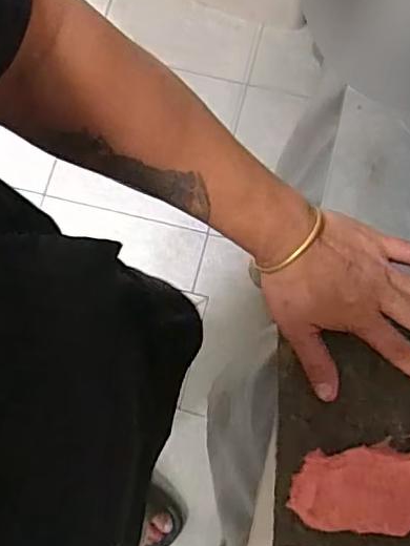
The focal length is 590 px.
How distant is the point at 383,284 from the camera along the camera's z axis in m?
0.453

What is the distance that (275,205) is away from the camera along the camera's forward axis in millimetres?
424

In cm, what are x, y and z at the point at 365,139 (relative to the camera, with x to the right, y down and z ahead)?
(14.4, -12.0, 51.4)

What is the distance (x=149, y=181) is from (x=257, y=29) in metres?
1.215

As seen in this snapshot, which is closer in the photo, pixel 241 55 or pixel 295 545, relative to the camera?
pixel 295 545

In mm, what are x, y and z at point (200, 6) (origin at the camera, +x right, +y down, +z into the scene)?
(-12, -698, 1510)

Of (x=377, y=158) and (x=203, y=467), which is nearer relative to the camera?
(x=377, y=158)

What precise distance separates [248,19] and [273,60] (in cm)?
14.7

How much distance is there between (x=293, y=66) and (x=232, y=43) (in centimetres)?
20.1

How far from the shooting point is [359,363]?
459 millimetres

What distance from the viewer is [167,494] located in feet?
3.911

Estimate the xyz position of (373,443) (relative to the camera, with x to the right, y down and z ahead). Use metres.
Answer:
(0.131, 0.132, 0.453)

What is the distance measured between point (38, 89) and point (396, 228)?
319 mm

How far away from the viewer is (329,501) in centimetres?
43.9

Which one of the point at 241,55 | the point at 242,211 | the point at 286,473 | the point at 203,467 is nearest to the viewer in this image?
the point at 242,211

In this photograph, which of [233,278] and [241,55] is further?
[241,55]

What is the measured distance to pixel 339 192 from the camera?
506mm

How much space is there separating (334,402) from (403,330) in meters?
0.078

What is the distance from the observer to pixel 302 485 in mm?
444

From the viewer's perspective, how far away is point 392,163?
0.509m

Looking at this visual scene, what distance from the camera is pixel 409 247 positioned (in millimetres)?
470

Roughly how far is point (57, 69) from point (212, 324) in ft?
3.278

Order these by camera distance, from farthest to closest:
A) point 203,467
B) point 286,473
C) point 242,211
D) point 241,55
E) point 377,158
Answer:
point 241,55 > point 203,467 > point 377,158 > point 286,473 > point 242,211
